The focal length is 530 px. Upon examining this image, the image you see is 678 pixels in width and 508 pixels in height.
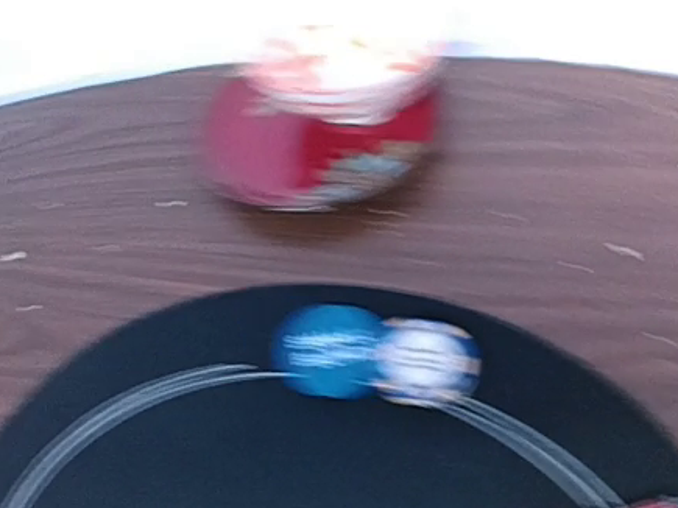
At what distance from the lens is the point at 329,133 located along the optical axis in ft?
1.10

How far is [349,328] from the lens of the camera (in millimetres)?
263

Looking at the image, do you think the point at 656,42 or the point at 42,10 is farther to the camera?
the point at 42,10

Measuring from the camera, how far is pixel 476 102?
1.108ft

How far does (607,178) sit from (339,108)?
0.17 metres

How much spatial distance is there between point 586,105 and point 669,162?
0.07m

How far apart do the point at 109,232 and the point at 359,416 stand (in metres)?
0.21

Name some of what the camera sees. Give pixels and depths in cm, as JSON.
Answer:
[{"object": "red-and-white ceramic bowl", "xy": [342, 97], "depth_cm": 27.2}, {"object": "blue marker disc", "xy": [326, 349], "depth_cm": 26.0}, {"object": "pale chip", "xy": [427, 362], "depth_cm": 24.2}]

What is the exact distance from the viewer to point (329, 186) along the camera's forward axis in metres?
0.31

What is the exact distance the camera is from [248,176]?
32.1 cm

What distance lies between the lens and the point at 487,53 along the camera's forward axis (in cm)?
36.6

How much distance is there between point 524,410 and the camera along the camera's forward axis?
231mm

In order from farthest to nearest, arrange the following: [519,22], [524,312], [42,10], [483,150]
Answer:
[42,10] → [519,22] → [483,150] → [524,312]

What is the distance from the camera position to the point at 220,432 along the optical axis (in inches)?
9.96

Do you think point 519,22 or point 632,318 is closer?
point 632,318

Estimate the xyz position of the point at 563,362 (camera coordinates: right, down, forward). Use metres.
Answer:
(0.109, 0.052, 0.238)

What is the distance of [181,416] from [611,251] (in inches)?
9.84

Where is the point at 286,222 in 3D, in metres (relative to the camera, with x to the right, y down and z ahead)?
(-0.031, -0.019, 0.313)
